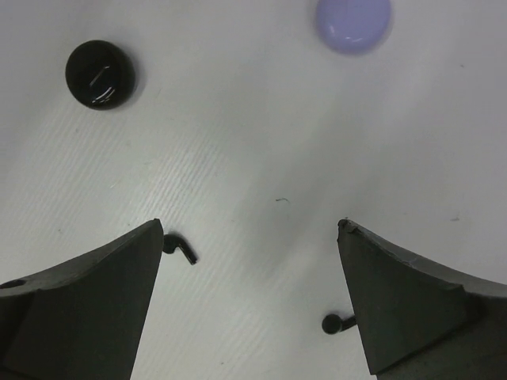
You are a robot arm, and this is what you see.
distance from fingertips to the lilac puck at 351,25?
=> approximately 14.9cm
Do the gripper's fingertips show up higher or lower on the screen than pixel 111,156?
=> lower
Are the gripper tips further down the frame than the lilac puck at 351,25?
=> yes
